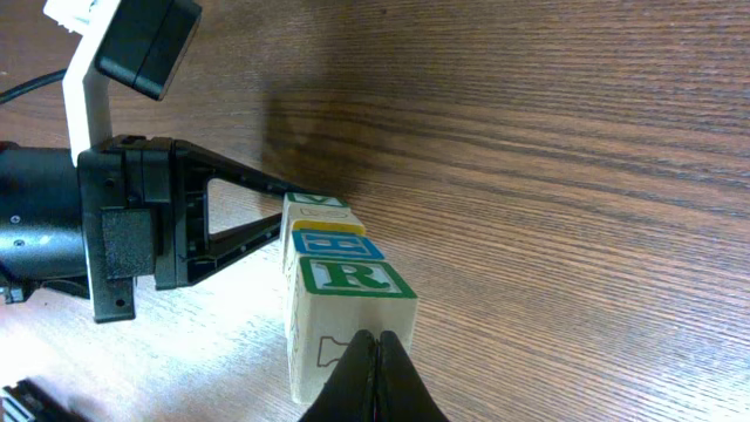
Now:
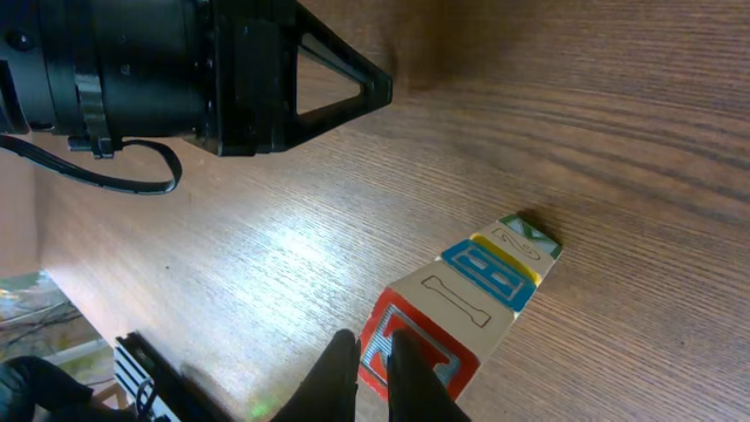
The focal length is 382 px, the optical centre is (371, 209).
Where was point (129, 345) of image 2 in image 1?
[17, 392]
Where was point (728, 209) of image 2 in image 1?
[387, 162]
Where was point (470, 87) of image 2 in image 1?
[233, 99]
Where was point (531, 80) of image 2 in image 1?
[266, 87]
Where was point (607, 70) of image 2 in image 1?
[307, 73]
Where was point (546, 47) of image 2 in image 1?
[271, 61]
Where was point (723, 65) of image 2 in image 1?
[364, 59]
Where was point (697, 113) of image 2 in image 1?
[359, 95]
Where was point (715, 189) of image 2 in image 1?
[378, 149]
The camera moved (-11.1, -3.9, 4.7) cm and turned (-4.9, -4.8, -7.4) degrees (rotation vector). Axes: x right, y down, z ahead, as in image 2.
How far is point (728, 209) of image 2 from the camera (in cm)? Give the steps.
Match in image 1: (387, 162)
Lens distortion: small
Corrected for the turn = (387, 162) rotated by (4.9, 4.8, 7.4) degrees = (428, 133)
Disparity in x = 428 - 728 = -300 px
Pixels from centre = 428 - 371 = 57 px
Depth = (focal length * move right - pixels from centre * move ahead) / disparity = (382 * (-11.1) - 57 * 4.7) / (-300) = (-4240.2 - 267.9) / (-300) = -4508.1 / (-300) = 15.0 cm
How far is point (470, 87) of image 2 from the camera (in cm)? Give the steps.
Match in image 1: (233, 99)
Lens distortion: small
Corrected for the turn = (233, 99) rotated by (4.9, 4.8, 7.4) degrees = (282, 51)
Disparity in x = 282 - 470 = -188 px
Pixels from centre = 282 - 371 = -89 px
Depth = (focal length * move right - pixels from centre * move ahead) / disparity = (382 * (-11.1) - (-89) * 4.7) / (-188) = (-4240.2 - (-418.3)) / (-188) = -3821.9 / (-188) = 20.3 cm
